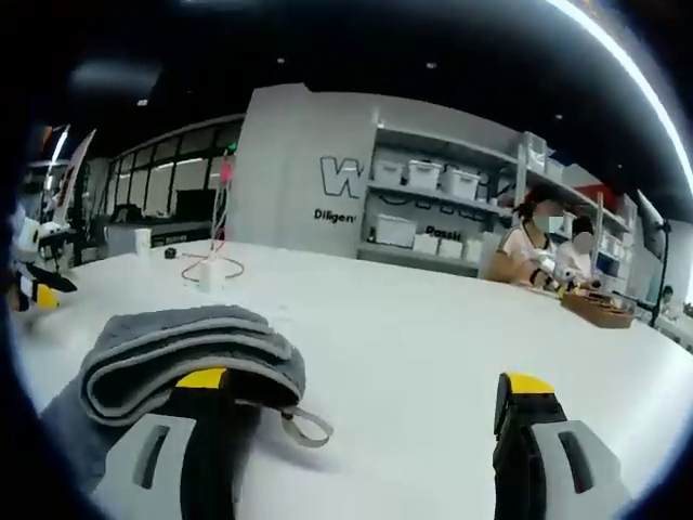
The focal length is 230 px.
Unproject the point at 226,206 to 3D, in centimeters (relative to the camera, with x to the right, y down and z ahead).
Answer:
(-151.8, -73.0, 227.7)

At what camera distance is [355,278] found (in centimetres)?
64.5

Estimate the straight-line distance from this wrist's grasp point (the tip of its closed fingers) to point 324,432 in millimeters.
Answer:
86

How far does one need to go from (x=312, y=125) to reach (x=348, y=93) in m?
0.62

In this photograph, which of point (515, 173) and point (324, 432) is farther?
point (515, 173)

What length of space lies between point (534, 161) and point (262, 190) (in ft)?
10.16

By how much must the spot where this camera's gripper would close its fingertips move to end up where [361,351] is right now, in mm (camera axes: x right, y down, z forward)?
(-7, 50, 153)

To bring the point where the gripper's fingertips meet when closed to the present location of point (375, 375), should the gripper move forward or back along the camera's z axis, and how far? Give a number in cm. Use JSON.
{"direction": "forward", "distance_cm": 10.8}

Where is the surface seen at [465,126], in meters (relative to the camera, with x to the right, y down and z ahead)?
(1.308, -1.747, 2.175)

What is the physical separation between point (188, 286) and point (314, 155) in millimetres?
2463

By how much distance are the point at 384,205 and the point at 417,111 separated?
1.29 meters

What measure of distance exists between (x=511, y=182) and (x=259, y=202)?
3126 millimetres

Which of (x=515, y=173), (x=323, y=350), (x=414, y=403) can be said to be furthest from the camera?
(x=515, y=173)

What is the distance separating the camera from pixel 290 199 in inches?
98.69

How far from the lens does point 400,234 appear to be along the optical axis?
218.0cm

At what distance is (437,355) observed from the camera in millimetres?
288

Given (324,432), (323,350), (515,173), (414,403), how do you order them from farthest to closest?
1. (515,173)
2. (323,350)
3. (414,403)
4. (324,432)

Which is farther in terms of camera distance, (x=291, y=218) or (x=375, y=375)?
(x=291, y=218)

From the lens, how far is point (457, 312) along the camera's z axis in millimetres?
469

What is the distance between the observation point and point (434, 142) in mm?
1891

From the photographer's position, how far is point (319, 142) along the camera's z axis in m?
2.38

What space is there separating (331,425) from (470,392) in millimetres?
157

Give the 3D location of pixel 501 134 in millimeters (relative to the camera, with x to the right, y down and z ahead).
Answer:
(1858, -1735, 2145)

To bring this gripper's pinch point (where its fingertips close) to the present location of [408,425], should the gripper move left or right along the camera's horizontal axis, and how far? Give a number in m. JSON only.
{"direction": "right", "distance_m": 0.033}

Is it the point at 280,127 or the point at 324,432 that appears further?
the point at 280,127

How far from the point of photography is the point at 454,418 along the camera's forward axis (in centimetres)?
16.9

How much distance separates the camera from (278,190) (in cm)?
240.6
